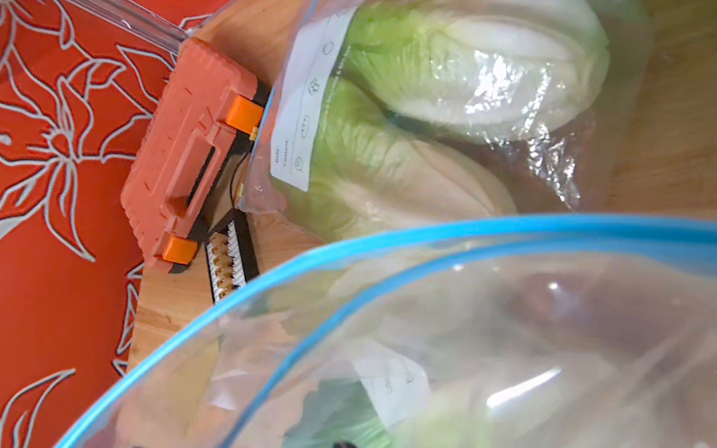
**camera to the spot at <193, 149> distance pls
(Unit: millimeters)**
~532 mm

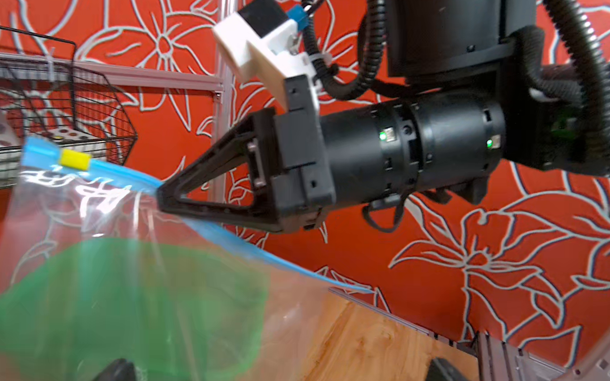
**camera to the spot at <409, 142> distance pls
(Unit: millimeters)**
~174 mm

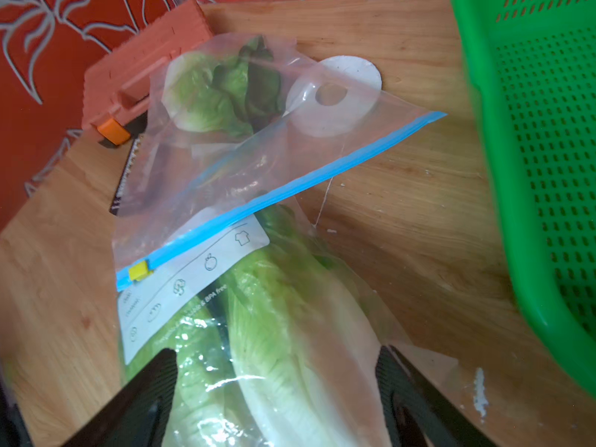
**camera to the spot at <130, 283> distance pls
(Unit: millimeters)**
~189 mm

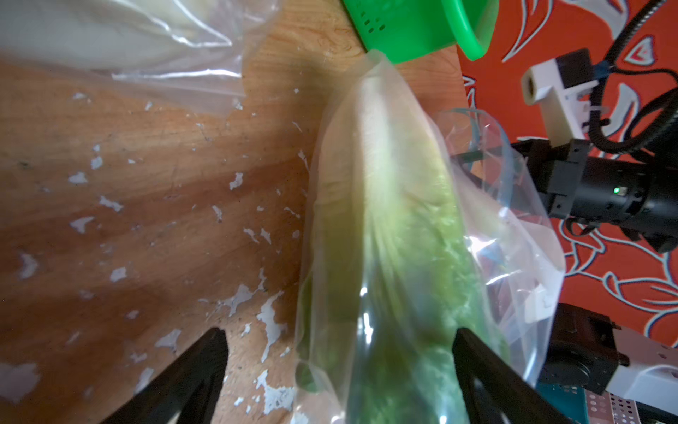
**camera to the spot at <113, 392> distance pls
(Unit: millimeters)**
~93 mm

